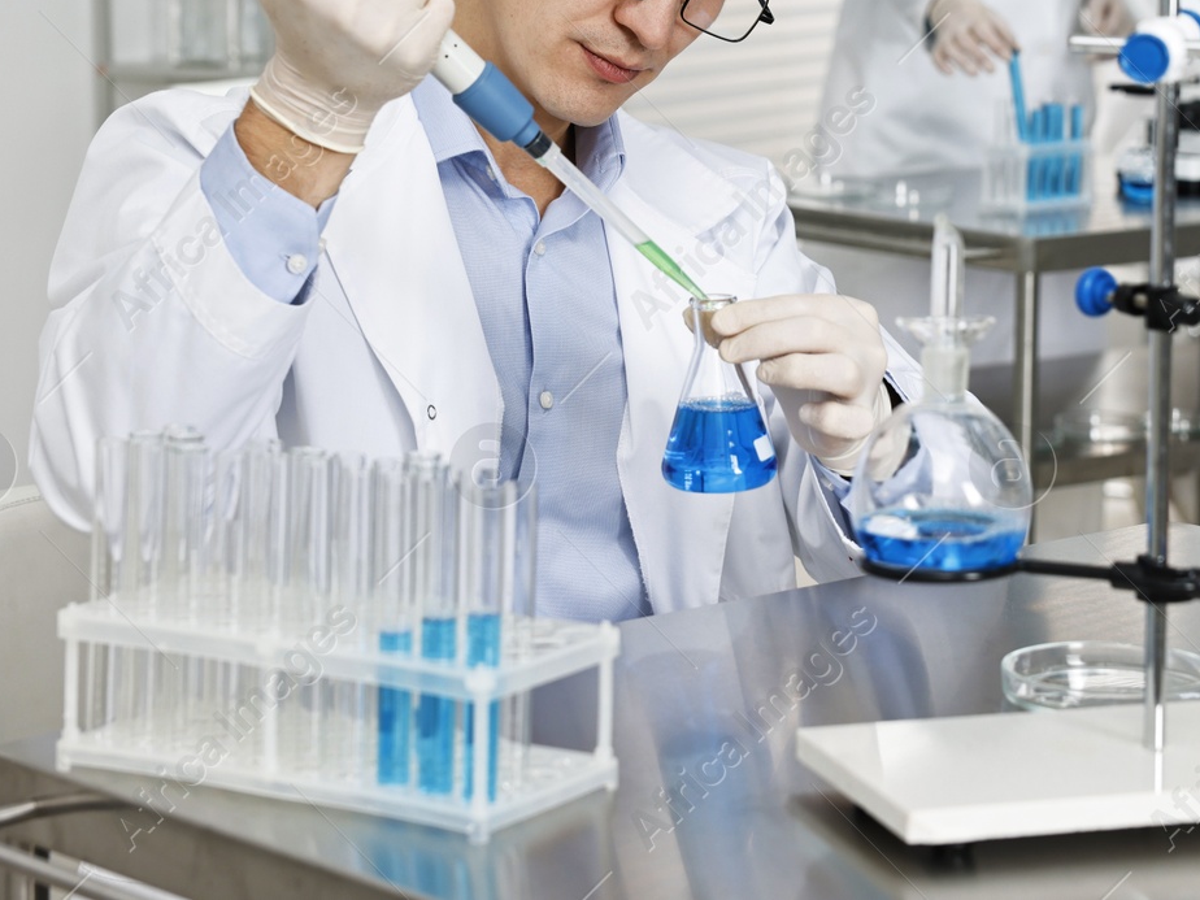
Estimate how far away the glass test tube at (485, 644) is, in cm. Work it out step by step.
Edge pixels: (497, 478), (495, 797)
Physical size ≈ 12.0 cm
Size in the image = √((497 − 495)² + (797 − 478)²) = 319 px
Focal length ≈ 4370 px
Depth = focal length × physical size ÷ size in the image = 4370 × 12.0 ÷ 319 = 164.4 cm
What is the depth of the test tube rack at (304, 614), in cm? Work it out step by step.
Edge pixels: (59, 617), (612, 720)
Physical size ≈ 21.4 cm
Size in the image = √((612 − 59)² + (720 − 617)²) = 563 px
Depth = focal length × physical size ÷ size in the image = 4370 × 21.4 ÷ 563 = 166.1 cm
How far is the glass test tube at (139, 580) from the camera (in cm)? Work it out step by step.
Edge pixels: (135, 434), (129, 716)
Physical size ≈ 11.0 cm
Size in the image = √((135 − 129)² + (716 − 434)²) = 282 px
Depth = focal length × physical size ÷ size in the image = 4370 × 11.0 ÷ 282 = 170.5 cm
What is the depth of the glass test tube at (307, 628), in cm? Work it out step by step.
Edge pixels: (313, 448), (299, 770)
Physical size ≈ 12.3 cm
Size in the image = √((313 − 299)² + (770 − 448)²) = 322 px
Depth = focal length × physical size ÷ size in the image = 4370 × 12.3 ÷ 322 = 166.9 cm
